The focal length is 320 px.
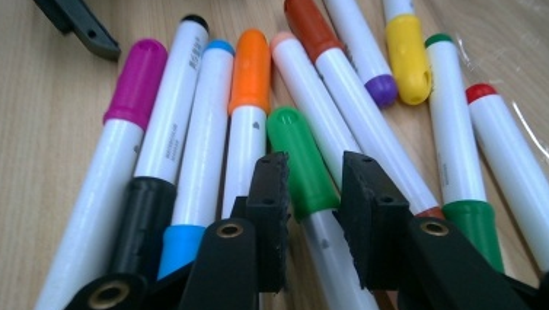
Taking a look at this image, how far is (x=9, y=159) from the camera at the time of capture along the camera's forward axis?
0.438 ft

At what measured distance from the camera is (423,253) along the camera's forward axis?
60 mm

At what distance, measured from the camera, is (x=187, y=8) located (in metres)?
0.179

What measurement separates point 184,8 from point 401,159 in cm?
14.3

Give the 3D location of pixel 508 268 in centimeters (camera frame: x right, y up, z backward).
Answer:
(8.7, -4.2, -11.2)

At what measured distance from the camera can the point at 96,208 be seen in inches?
4.25

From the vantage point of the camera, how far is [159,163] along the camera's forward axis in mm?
114

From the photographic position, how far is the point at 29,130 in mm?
140

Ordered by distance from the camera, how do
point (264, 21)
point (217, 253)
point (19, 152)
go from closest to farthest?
1. point (217, 253)
2. point (19, 152)
3. point (264, 21)

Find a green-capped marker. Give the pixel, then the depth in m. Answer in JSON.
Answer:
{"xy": [300, 156], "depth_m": 0.117}

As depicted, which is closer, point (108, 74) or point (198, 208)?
point (198, 208)

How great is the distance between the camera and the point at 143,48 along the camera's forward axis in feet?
0.466

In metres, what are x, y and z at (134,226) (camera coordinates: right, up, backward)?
(-0.045, -0.023, -0.105)

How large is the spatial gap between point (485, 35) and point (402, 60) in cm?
6.7

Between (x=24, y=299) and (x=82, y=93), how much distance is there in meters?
0.087

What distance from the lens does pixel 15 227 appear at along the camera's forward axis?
12.0 centimetres

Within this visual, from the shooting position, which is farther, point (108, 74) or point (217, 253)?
point (108, 74)
